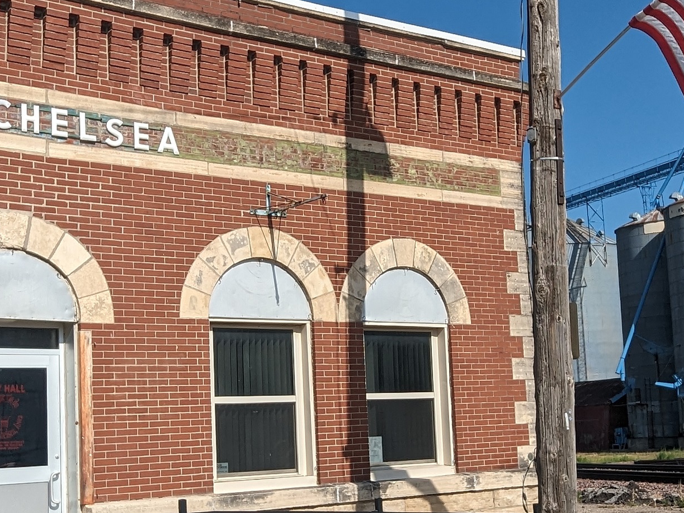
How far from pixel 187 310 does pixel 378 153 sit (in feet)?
10.6

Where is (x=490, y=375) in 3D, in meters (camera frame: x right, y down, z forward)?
(1.84, 1.47, 13.11)

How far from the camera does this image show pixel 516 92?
1413 centimetres

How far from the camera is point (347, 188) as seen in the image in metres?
12.3

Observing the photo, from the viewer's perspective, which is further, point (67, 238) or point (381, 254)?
point (381, 254)

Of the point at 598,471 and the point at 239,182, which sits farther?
the point at 598,471

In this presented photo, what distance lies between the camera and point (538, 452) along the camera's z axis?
9.08 m

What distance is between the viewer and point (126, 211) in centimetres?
1058

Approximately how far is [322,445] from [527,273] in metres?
4.08

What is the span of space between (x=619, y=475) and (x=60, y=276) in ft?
75.1

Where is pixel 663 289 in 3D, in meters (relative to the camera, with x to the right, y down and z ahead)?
(15.38, 1.60, 51.13)

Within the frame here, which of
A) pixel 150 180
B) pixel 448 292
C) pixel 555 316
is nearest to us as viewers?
pixel 555 316

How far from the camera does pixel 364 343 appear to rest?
1221 cm

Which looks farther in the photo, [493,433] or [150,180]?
[493,433]

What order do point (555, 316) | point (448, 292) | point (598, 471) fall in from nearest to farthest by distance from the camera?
point (555, 316), point (448, 292), point (598, 471)

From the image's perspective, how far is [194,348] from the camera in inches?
425

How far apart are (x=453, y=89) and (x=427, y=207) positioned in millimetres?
1654

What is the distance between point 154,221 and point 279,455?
2.84 m

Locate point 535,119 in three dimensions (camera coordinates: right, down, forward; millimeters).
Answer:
(1705, -1202, 9496)

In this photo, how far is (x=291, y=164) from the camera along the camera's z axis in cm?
1193

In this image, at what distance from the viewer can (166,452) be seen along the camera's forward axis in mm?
10356

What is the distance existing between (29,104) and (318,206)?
3.38 metres

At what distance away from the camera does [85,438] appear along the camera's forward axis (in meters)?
9.86
